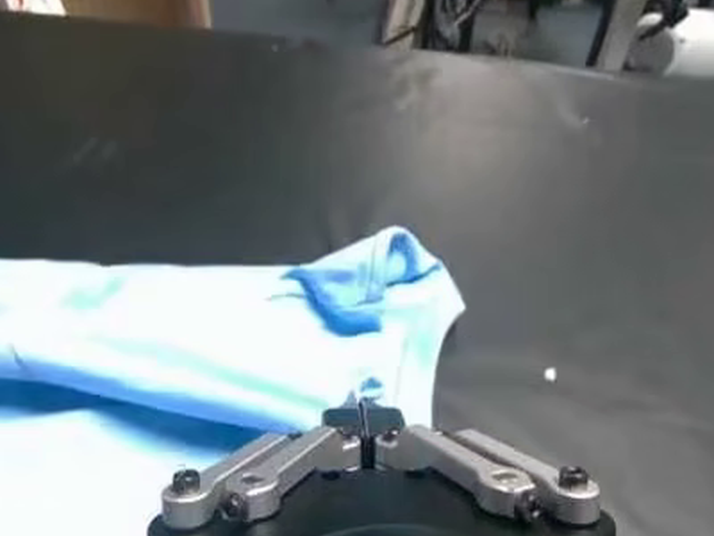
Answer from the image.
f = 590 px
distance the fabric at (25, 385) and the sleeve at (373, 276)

roughly 0.167 m

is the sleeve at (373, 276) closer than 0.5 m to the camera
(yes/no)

yes

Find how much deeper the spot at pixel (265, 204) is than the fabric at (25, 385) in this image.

roughly 0.123 m

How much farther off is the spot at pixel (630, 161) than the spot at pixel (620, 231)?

roughly 0.061 m

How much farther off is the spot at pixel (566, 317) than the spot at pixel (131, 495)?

roughly 0.072 m

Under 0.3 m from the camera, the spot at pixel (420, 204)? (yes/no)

no

